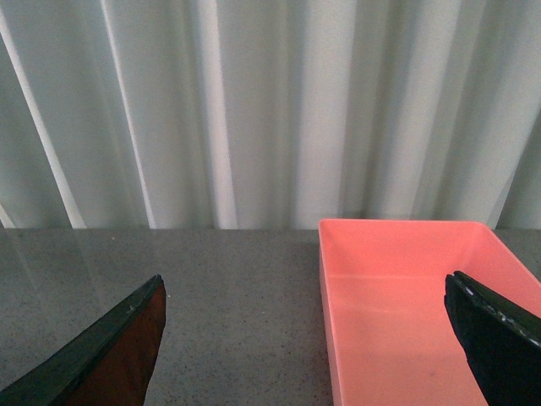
how far ahead of the gripper tips is the pink bin near x=397, y=354 along its axis
(A) 193 mm (B) 53 mm (C) 101 mm
-> (A)
My camera shows the pink bin near x=397, y=354; should I move up or down in this frame to point straight at it?
(A) down (B) up
-> (A)
Compute the lateral displacement of the pink bin near x=397, y=354 from the center of the fingertips.
(A) left 150 mm (B) right 150 mm
-> (B)
